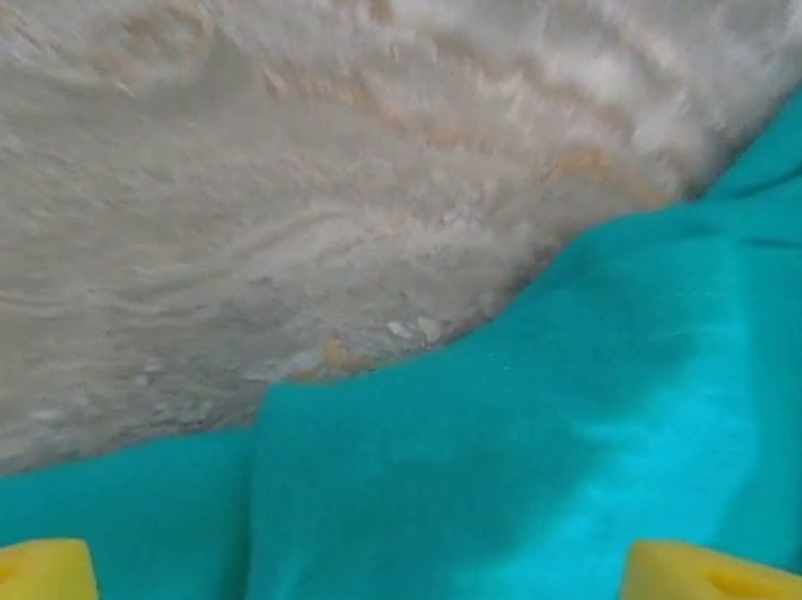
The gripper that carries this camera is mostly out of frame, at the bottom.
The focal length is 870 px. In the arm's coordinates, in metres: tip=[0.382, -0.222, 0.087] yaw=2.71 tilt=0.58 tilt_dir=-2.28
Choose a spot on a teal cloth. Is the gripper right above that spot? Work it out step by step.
Teal cloth: at (361, 592)
Going straight down, the gripper lands at: (312, 522)
Gap right in the picture: about 0.006 m
Gap up in the picture: about -0.009 m
Picture right, in the arm's axes = (cos(yaw), sin(yaw)) = (cos(2.71), sin(2.71)) = (-0.908, 0.418)
Picture up, in the arm's axes = (-sin(yaw), cos(yaw)) = (-0.418, -0.908)
Move = gap right * picture right + gap up * picture up = 0.006 * (-0.908, 0.418) + (-0.009) * (-0.418, -0.908) = (-0.002, 0.011) m
New position = tip + move = (0.382, -0.222) + (-0.002, 0.011) = (0.380, -0.211) m
Distance to move = sqrt((-0.002)^2 + 0.011^2) = 0.011 m
Lined up (within 0.02 m)? 0.011 < 0.02, so yes
